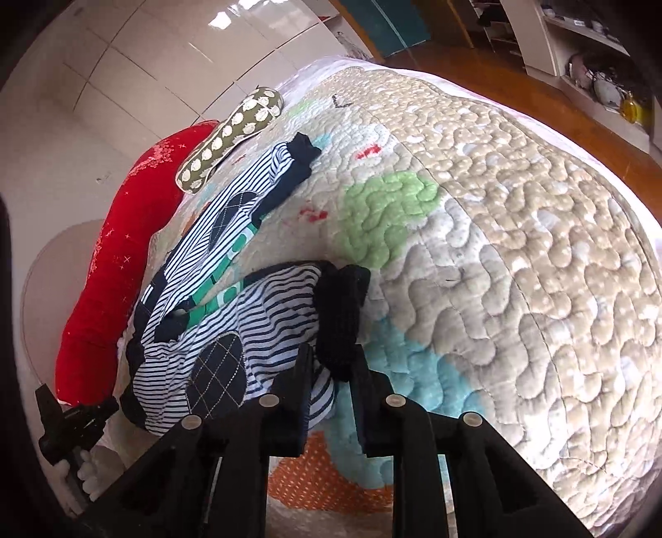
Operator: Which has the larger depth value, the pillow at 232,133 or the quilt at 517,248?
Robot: pillow
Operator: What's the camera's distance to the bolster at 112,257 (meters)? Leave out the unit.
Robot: 0.53
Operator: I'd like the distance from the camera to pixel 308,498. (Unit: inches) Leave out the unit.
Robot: 4
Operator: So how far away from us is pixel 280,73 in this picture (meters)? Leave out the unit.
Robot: 1.45
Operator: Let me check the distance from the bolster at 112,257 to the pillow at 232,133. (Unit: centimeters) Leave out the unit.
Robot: 49
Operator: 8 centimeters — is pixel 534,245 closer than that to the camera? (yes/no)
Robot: no
